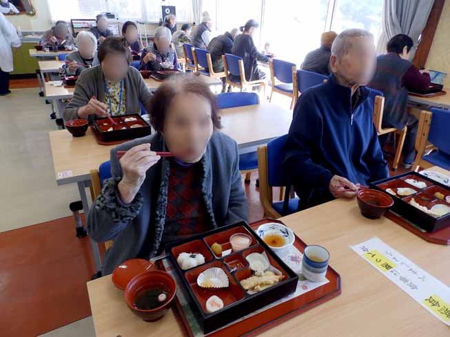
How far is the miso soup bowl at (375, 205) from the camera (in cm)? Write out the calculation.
Opposite edges: (357, 203), (393, 203)
Real size ≈ 13.0 cm
Size in the image = 393 - 357 = 36 px
Focal length ≈ 290 px
Distance = focal length × real size / size in the image = 290 × 13.0 / 36 = 104.7 cm
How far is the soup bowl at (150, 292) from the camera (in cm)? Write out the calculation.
Opposite edges: (124, 295), (175, 295)
Real size ≈ 12.1 cm
Size in the image = 175 - 124 = 51 px
Distance = focal length × real size / size in the image = 290 × 12.1 / 51 = 68.8 cm
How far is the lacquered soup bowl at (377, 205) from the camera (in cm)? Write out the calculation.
Opposite edges: (357, 203), (393, 203)
Real size ≈ 13.0 cm
Size in the image = 393 - 357 = 36 px
Distance = focal length × real size / size in the image = 290 × 13.0 / 36 = 104.7 cm
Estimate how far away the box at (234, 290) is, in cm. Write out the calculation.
Opposite edges: (187, 307), (283, 260)
Real size ≈ 28.5 cm
Size in the image = √((283 - 187)² + (307 - 260)²) = 107 px
Distance = focal length × real size / size in the image = 290 × 28.5 / 107 = 77.2 cm
